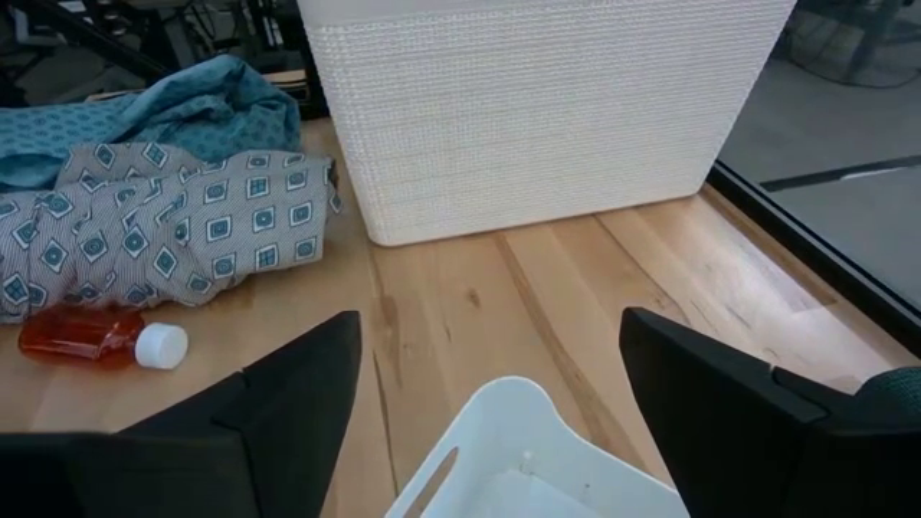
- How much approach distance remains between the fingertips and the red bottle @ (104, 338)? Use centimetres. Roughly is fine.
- 19cm.
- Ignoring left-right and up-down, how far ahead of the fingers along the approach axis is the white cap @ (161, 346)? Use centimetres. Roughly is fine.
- 18cm.
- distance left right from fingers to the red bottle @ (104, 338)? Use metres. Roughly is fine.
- Left: 0.26m.
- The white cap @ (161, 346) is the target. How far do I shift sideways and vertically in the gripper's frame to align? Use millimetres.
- Left: 212mm, down: 110mm.
